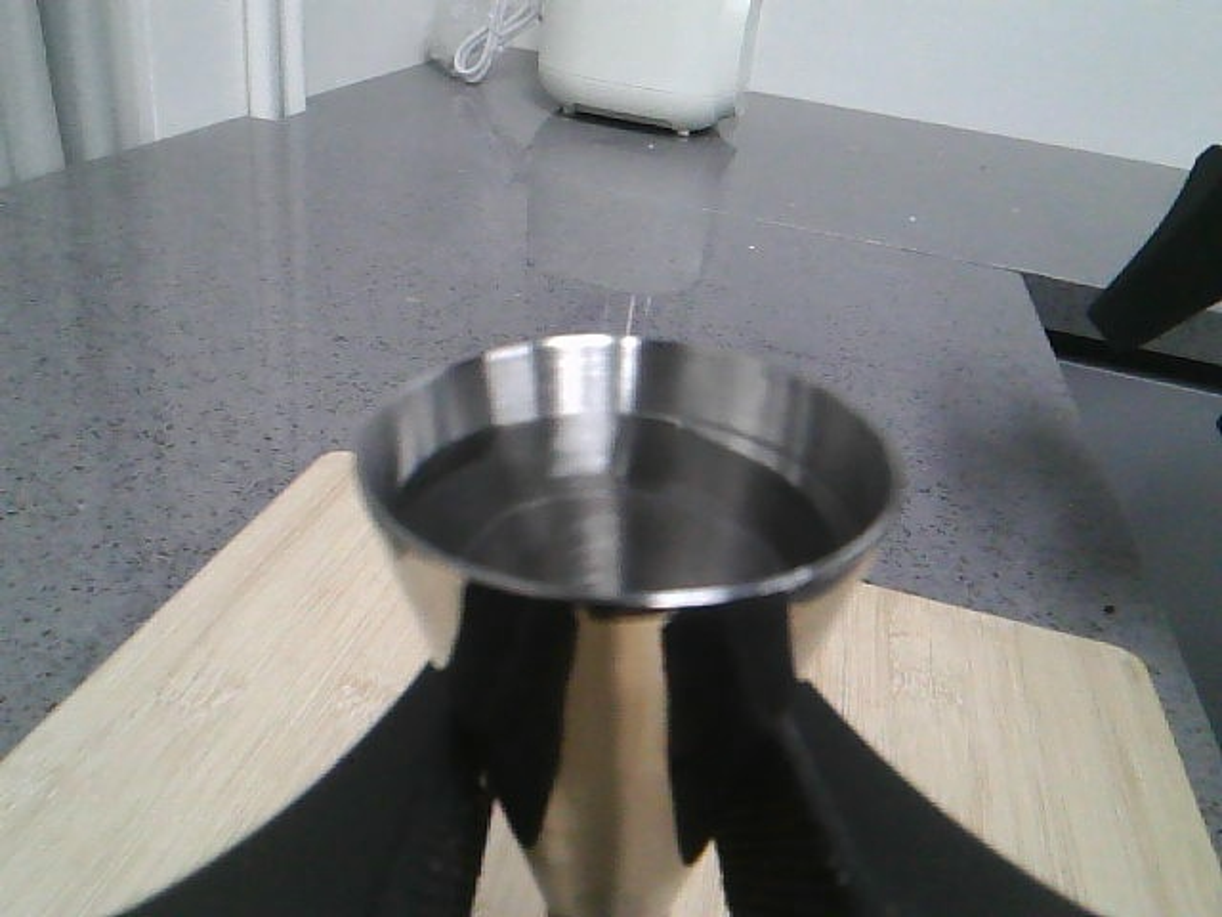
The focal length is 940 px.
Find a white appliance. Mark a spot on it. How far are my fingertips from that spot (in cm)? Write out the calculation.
Where the fingertips would meet: at (608, 687), depth ≈ 11.6 cm
White appliance: at (655, 62), depth ≈ 90.7 cm
Ahead = object depth − fingertip depth = 90.7 − 11.6 = 79.1 cm
Right of the fingertips ≈ 4.2 cm
Down from the fingertips ≈ -37.6 cm
Distance = √(ahead² + right² + down²) = √(79.1² + 4.2² + (-37.6)²) = 87.7 cm
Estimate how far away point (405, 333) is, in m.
0.471
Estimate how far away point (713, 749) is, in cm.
8.0
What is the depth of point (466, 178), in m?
0.720
